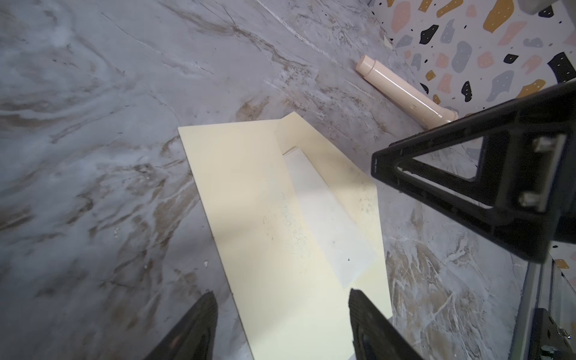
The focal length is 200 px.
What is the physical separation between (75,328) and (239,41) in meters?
0.29

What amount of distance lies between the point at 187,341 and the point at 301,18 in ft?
1.44

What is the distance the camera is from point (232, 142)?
192mm

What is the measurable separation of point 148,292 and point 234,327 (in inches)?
2.34

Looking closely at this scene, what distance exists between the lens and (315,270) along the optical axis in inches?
7.08

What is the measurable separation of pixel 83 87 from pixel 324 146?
218mm

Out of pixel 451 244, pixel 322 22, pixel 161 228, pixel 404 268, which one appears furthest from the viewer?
pixel 322 22

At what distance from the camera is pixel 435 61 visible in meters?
0.52

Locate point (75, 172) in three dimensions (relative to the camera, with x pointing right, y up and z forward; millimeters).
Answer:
(-136, 11, 131)

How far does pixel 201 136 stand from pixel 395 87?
35.1 centimetres

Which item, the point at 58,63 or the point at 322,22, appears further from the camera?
the point at 322,22

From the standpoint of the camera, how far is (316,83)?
29.5 centimetres

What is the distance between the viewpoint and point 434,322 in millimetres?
223

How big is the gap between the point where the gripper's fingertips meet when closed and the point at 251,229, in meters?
0.08

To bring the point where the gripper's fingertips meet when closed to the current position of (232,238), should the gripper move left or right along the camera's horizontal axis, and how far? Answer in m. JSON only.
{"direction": "left", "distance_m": 0.040}

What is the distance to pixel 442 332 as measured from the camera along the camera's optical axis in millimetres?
223

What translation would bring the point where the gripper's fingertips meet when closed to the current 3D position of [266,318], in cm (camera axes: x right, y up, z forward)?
(-1.2, -3.8, 5.4)

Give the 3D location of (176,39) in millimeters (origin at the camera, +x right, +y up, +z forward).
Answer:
(-112, 146, 209)

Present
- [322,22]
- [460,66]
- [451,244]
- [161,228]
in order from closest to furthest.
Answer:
[161,228] < [451,244] < [322,22] < [460,66]

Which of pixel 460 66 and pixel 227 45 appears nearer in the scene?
pixel 227 45

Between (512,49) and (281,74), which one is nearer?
(281,74)

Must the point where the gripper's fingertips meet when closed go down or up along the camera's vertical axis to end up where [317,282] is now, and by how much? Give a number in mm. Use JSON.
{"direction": "down", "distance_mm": 25}

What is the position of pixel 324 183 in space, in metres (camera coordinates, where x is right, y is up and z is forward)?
(0.044, 0.006, 0.221)

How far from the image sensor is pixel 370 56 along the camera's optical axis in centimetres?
42.3

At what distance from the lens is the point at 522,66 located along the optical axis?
0.42m

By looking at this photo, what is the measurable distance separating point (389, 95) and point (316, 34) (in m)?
0.17

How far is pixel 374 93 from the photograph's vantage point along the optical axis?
36.4cm
